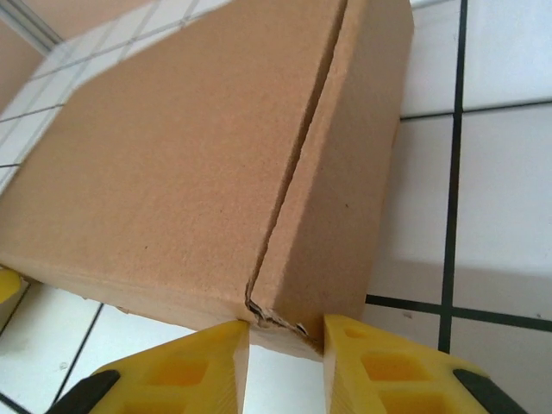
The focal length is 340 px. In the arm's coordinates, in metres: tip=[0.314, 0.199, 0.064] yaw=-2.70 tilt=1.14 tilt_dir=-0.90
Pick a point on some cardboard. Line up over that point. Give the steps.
Cardboard: pixel (202, 190)
Spot straight below the gripper: (283, 336)
Error right in the picture ≈ -0.020 m
Error up in the picture ≈ 0.047 m
Picture right, in the arm's axes = (cos(yaw), sin(yaw)) = (cos(-2.70), sin(-2.70)) = (-0.904, -0.427)
Picture up, in the arm's axes = (-sin(yaw), cos(yaw)) = (0.427, -0.904)
Move = error right * picture right + error up * picture up = -0.020 * (-0.904, -0.427) + 0.047 * (0.427, -0.904) = (0.038, -0.034) m
Goal = tip + move = (0.314, 0.199) + (0.038, -0.034) = (0.352, 0.165) m
Length of the move = sqrt(0.038^2 + (-0.034)^2) = 0.051 m
Lined up before the move (within 0.02 m)? 0.051 >= 0.02, so no
